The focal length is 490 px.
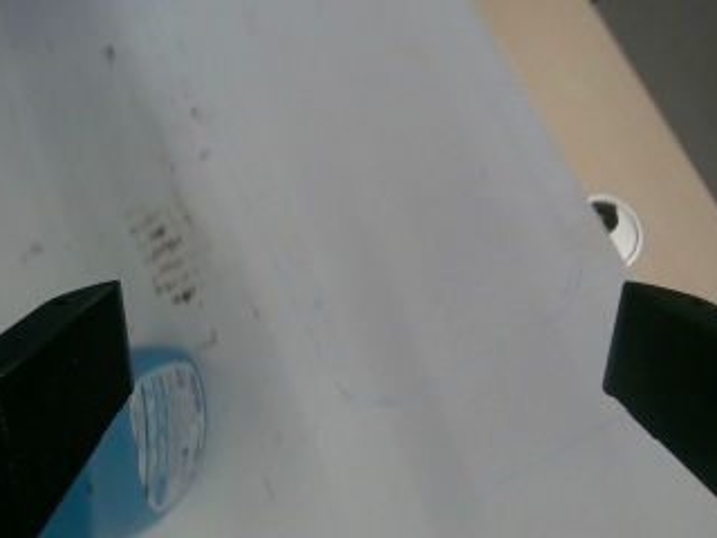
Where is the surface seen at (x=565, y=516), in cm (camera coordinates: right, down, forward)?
(12.4, 14.9, 30.1)

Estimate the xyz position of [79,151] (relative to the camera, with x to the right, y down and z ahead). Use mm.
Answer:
(-188, -79, 313)

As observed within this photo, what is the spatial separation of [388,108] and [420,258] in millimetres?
105

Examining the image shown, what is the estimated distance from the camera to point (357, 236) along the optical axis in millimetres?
318

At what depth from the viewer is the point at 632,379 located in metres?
0.093

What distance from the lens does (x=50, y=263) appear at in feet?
0.986

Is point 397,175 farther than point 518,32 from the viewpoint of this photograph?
No

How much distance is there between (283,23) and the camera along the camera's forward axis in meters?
0.337

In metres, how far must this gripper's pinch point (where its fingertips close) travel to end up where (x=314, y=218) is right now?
0.211

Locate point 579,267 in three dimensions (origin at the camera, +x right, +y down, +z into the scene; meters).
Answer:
(0.141, -0.001, 0.325)

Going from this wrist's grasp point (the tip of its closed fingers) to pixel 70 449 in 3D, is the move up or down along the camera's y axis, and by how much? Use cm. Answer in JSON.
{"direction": "down", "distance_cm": 2.1}

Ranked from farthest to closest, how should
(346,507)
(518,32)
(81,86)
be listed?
(518,32), (81,86), (346,507)

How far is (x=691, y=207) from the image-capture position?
1.174 feet

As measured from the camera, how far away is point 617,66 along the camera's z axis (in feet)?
1.215

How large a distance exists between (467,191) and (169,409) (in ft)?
0.774

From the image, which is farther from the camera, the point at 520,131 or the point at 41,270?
the point at 520,131

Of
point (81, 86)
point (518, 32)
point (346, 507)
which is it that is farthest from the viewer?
point (518, 32)

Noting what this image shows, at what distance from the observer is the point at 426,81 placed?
0.337 m

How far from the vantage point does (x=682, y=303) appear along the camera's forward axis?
0.086 meters

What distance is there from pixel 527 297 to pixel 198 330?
0.211m

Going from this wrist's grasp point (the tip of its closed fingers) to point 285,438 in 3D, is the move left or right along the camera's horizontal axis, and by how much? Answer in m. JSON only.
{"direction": "left", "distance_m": 0.045}

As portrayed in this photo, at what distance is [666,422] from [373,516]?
24.4 centimetres

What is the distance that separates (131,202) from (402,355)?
202 millimetres

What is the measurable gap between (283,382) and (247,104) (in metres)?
0.186

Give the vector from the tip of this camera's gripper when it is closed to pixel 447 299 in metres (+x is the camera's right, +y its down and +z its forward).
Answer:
(0.055, 0.013, 0.203)

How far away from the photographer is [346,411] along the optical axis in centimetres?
30.1
